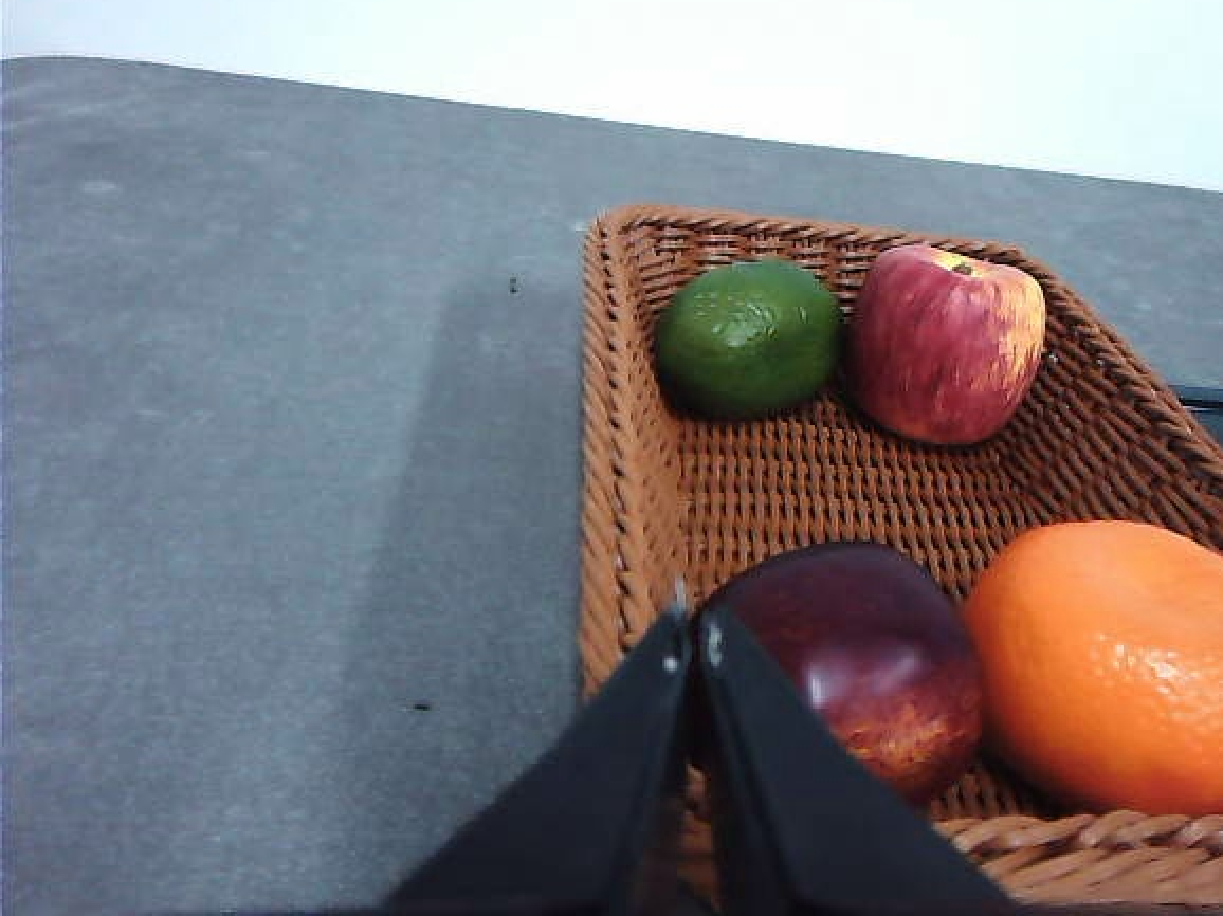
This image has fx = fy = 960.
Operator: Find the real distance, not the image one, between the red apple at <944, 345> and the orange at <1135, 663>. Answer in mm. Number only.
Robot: 147
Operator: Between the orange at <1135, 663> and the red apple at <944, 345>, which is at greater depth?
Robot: red apple
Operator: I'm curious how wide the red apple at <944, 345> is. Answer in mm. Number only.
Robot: 68
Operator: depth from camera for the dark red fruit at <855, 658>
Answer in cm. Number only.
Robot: 19.6
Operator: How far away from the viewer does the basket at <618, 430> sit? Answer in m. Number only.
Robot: 0.256
